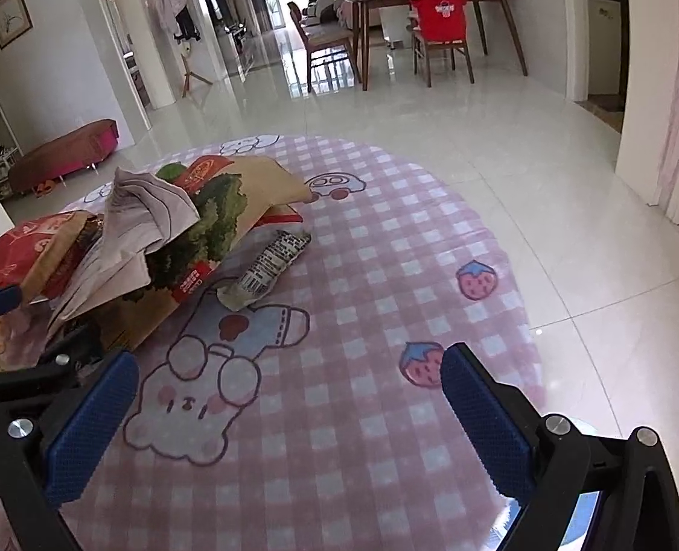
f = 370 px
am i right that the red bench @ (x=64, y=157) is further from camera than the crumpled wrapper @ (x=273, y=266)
yes
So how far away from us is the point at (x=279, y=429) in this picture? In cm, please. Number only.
14.4
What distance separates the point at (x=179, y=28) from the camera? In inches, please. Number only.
121.9
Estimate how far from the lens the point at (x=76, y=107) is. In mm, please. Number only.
2299
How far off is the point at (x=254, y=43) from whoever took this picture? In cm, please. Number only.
419.1
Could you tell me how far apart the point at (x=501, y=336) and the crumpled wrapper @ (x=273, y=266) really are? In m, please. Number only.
0.131
